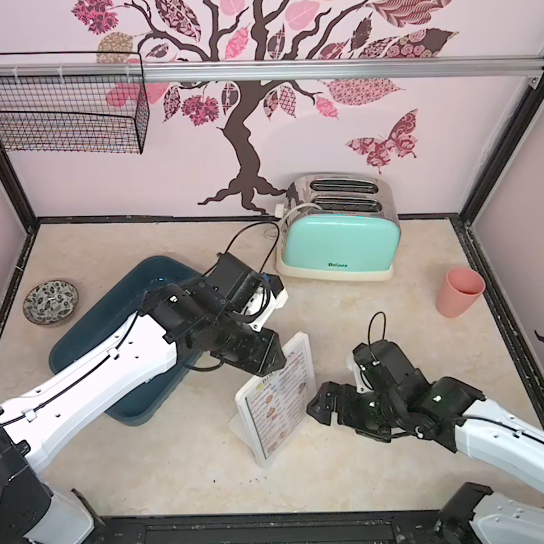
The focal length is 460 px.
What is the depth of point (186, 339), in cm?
52.1
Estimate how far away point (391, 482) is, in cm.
82.4
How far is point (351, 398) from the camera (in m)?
0.737
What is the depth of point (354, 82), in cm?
100.5
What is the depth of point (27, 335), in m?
0.999
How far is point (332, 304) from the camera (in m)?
1.067
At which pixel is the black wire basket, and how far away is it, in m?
(11, 102), 0.964 m
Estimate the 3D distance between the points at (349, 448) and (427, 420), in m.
0.311
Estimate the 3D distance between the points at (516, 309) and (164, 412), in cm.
85.1
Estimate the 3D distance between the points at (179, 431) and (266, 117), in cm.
70.6
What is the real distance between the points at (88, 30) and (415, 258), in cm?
89.4
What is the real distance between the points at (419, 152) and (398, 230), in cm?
28.7
